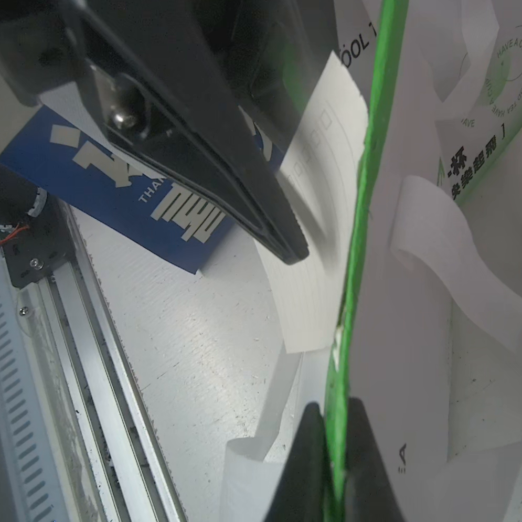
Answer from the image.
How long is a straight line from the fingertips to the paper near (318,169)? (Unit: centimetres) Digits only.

6.9

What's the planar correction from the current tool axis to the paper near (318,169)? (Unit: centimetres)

right by 0.1 / up by 5.1

